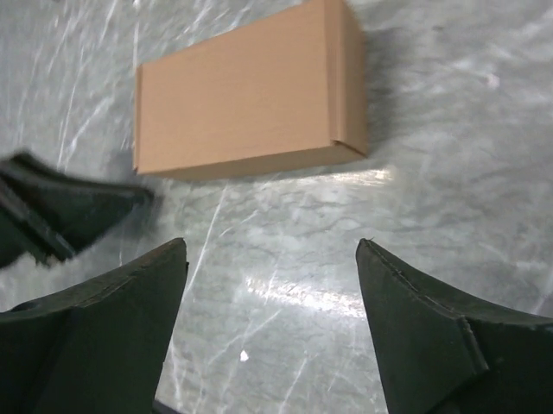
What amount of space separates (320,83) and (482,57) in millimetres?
99

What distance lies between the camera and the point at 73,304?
0.251ft

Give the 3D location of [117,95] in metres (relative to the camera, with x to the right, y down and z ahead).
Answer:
(-0.187, -0.125, 0.383)

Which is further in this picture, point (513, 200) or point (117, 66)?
point (117, 66)

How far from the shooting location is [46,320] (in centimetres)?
6.3

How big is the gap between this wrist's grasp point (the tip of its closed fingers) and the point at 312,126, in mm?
82

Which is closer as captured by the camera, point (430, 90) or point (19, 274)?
point (430, 90)

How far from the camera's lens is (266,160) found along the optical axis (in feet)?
0.743

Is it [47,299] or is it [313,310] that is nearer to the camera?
[47,299]

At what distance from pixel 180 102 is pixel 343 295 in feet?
0.605

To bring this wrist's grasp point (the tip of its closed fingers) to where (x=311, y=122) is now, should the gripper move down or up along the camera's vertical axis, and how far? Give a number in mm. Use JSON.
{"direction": "up", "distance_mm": 66}

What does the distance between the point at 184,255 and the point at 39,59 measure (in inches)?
20.19

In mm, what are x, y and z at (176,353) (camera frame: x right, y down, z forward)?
(-101, 141, 321)

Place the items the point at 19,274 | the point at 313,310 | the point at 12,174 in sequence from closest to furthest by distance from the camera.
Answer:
1. the point at 313,310
2. the point at 12,174
3. the point at 19,274

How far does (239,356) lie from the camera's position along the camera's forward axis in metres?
0.282

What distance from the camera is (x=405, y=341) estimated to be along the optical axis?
0.092 metres

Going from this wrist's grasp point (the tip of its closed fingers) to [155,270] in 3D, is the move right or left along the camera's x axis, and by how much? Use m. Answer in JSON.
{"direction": "left", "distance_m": 0.038}

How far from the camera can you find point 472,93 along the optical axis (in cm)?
20.2

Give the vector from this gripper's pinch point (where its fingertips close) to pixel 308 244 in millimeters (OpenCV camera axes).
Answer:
(24, 11, 104)

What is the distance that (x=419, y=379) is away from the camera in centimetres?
8.3

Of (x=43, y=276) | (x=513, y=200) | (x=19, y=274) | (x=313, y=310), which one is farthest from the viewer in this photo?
(x=19, y=274)

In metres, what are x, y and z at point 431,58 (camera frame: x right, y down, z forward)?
(0.094, -0.093, 0.214)

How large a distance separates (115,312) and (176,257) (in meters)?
0.048

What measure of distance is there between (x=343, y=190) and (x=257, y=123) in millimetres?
76

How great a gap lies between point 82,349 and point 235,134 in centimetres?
17.0

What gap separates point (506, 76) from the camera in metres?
0.193

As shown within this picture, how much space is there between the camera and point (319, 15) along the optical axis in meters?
0.196
